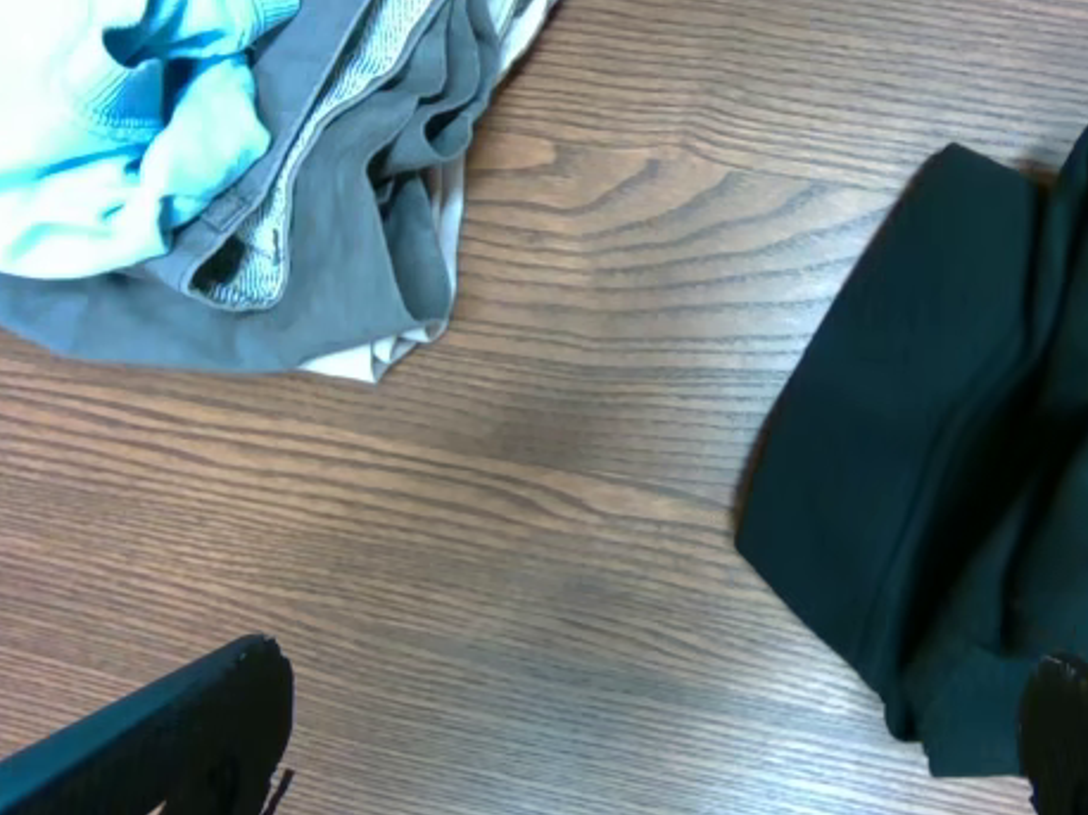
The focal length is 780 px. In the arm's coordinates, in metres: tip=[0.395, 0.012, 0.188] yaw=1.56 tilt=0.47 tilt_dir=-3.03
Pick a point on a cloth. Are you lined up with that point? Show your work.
Cloth: at (1082, 469)
Spot straight below the gripper: (689, 506)
Error right in the image ≈ 0.113 m
Error up in the image ≈ 0.019 m
Image right, in the arm's axes = (cos(yaw), sin(yaw)) = (cos(1.56), sin(1.56)) = (0.011, 1.000)
Image up, in the arm's axes = (-sin(yaw), cos(yaw)) = (-1.000, 0.011)
Move = error right · image right + error up · image up = 0.113 · (0.011, 1.000) + 0.019 · (-1.000, 0.011) = (-0.018, 0.113) m
Target = tip + move = (0.395, 0.012) + (-0.018, 0.113) = (0.377, 0.125) m
Distance to move = √((-0.018)² + 0.113²) = 0.114 m
Lined up (within 0.02 m)? 0.114 ≥ 0.02, so no
